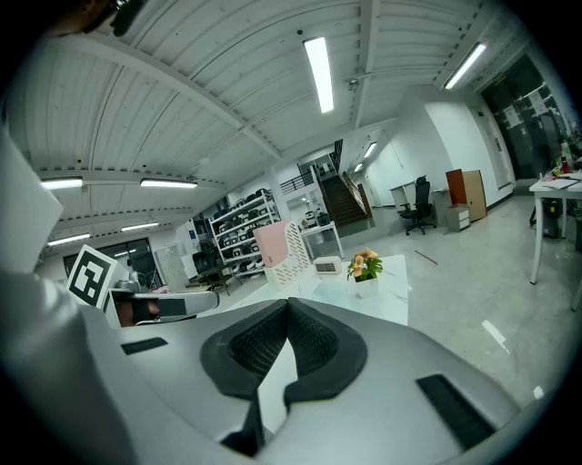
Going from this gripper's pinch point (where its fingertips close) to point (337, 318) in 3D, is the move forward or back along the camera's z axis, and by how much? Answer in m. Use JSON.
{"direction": "back", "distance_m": 0.038}

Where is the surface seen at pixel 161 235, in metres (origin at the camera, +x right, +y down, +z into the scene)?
(-4.483, 0.191, 3.803)

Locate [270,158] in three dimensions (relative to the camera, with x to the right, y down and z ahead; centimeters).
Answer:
(-48.5, -186.3, 331.3)

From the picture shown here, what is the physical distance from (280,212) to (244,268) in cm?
180.6

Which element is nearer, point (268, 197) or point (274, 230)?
point (274, 230)

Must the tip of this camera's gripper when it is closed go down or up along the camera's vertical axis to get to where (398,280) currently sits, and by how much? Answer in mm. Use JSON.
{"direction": "down", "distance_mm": 111}

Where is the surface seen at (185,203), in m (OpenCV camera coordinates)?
(-3.227, -0.819, 3.637)

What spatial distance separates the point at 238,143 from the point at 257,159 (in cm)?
90.3

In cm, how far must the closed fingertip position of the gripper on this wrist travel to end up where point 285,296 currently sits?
51.6

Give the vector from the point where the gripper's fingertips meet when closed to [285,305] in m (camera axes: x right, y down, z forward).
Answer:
(0.004, 0.006, -0.007)

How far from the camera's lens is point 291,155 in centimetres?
318.9

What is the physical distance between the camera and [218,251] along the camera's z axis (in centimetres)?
391.5

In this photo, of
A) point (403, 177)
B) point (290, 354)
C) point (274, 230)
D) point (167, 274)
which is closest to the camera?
point (290, 354)

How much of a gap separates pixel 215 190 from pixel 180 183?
1.590 m

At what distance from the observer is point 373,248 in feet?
7.797

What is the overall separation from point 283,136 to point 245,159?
3.379ft

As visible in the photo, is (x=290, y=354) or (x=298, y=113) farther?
(x=298, y=113)

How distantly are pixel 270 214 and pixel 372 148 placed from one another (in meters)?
3.846

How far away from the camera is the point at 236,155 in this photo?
8.811 feet

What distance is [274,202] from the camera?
343.3 centimetres

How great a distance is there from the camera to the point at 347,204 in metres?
4.064

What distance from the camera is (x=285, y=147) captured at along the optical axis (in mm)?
3097

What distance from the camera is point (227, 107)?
1.426 metres

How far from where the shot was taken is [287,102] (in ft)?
5.300

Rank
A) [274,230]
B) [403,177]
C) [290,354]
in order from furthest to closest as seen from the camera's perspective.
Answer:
[403,177] → [274,230] → [290,354]

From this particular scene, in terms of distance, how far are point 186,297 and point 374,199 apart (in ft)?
18.415
